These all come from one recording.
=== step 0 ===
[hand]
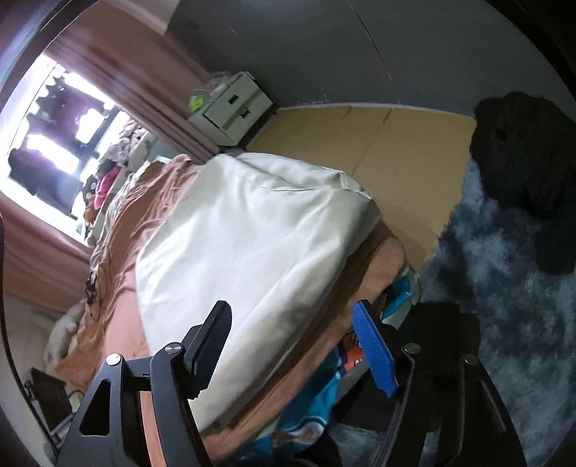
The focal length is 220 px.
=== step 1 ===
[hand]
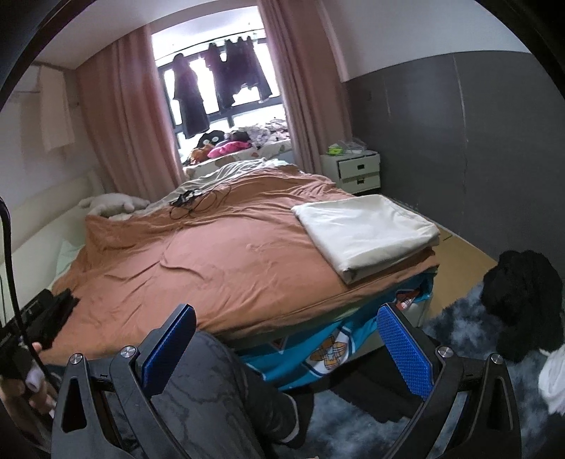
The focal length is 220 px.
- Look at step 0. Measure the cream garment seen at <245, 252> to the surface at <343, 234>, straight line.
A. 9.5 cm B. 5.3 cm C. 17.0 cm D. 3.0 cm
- A
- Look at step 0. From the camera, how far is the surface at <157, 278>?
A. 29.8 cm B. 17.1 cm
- A
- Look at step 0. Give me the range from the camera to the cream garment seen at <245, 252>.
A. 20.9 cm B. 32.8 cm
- A
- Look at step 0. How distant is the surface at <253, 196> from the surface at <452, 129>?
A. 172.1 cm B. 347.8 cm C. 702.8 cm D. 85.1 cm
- D
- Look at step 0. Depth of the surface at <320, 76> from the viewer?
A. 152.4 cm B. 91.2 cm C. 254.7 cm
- B
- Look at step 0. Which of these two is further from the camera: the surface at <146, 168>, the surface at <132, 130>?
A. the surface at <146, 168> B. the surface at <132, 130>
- B
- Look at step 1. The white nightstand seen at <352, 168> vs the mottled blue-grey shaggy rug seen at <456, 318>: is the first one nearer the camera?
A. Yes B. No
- B
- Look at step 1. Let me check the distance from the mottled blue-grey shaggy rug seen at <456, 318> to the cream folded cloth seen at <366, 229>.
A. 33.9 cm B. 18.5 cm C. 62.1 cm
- C
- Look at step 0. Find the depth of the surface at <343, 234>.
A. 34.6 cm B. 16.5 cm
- B
